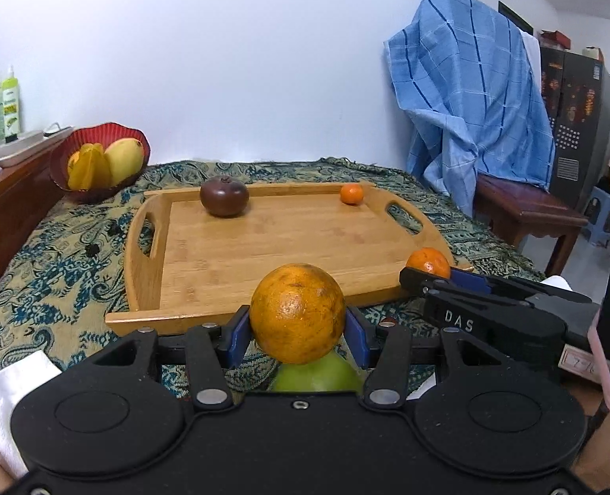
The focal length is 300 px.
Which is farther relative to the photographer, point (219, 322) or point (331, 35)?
point (331, 35)

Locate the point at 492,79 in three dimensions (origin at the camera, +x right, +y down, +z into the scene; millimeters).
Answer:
(625, -551, 708)

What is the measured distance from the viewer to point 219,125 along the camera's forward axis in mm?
696

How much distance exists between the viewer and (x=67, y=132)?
484 millimetres

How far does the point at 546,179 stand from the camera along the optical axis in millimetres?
834

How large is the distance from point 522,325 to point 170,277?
0.952 feet

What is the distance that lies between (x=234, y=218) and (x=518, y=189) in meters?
0.849

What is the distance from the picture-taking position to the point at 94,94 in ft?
1.753

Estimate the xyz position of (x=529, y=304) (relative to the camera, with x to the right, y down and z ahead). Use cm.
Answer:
(14.2, 3.7, 14.3)

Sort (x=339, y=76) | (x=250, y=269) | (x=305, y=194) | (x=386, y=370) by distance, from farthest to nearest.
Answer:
(x=339, y=76) > (x=305, y=194) > (x=250, y=269) > (x=386, y=370)

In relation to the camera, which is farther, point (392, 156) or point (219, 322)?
point (392, 156)

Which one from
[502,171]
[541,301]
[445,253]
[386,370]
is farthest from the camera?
[502,171]

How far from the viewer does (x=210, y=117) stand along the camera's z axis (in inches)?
26.72

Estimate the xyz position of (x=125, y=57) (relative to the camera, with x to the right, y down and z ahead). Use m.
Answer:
(-0.445, -0.471, 0.516)

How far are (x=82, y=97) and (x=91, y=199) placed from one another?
374 mm

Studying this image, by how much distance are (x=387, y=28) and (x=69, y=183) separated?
88.8 cm

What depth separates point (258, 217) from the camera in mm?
392

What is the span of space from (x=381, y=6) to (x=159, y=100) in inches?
26.50

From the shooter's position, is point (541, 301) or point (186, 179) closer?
point (541, 301)

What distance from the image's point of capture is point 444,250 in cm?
33.5

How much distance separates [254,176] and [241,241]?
0.258 meters

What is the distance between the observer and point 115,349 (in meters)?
0.076

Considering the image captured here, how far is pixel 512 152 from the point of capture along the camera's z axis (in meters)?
0.851
